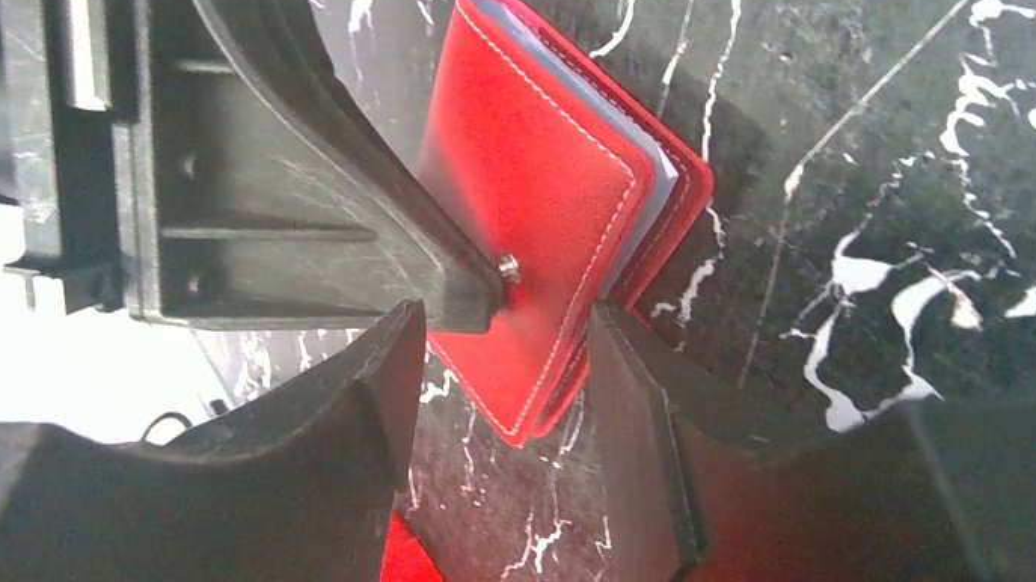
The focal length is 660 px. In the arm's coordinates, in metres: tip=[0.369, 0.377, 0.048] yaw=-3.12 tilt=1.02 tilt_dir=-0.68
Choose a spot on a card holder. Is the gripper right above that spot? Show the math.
Card holder: pixel (552, 192)
Where the gripper would land: (543, 297)
Offset right in the picture ≈ 0.004 m
Offset up in the picture ≈ 0.026 m
Picture right, in the arm's axes = (cos(yaw), sin(yaw)) = (cos(-3.12), sin(-3.12)) = (-1.000, -0.022)
Picture up, in the arm's axes = (-sin(yaw), cos(yaw)) = (0.022, -1.000)
Move = offset right × picture right + offset up × picture up = 0.004 × (-1.000, -0.022) + 0.026 × (0.022, -1.000) = (-0.003, -0.026) m
Target = tip + move = (0.369, 0.377) + (-0.003, -0.026) = (0.366, 0.351) m
Length of the move = √((-0.003)² + (-0.026)²) = 0.026 m
Lined up (within 0.02 m)? 0.026 ≥ 0.02, so no
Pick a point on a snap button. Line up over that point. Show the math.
Snap button: pixel (507, 267)
Where the gripper would land: (543, 297)
Offset right in the picture ≈ -0.013 m
Offset up in the picture ≈ 0.004 m
Picture right, in the arm's axes = (cos(yaw), sin(yaw)) = (cos(-3.12), sin(-3.12)) = (-1.000, -0.022)
Picture up, in the arm's axes = (-sin(yaw), cos(yaw)) = (0.022, -1.000)
Move = offset right × picture right + offset up × picture up = -0.013 × (-1.000, -0.022) + 0.004 × (0.022, -1.000) = (0.013, -0.004) m
Target = tip + move = (0.369, 0.377) + (0.013, -0.004) = (0.382, 0.373) m
Length of the move = √(0.013² + (-0.004)²) = 0.014 m
Lined up before moving (within 0.02 m)? 0.014 < 0.02, so yes
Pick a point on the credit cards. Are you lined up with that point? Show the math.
Credit cards: pixel (659, 171)
Where the gripper would land: (543, 297)
Offset right in the picture ≈ 0.028 m
Offset up in the picture ≈ 0.034 m
Picture right, in the arm's axes = (cos(yaw), sin(yaw)) = (cos(-3.12), sin(-3.12)) = (-1.000, -0.022)
Picture up, in the arm's axes = (-sin(yaw), cos(yaw)) = (0.022, -1.000)
Move = offset right × picture right + offset up × picture up = 0.028 × (-1.000, -0.022) + 0.034 × (0.022, -1.000) = (-0.027, -0.035) m
Target = tip + move = (0.369, 0.377) + (-0.027, -0.035) = (0.342, 0.342) m
Length of the move = √((-0.027)² + (-0.035)²) = 0.044 m
Lined up (within 0.02 m)? 0.044 ≥ 0.02, so no
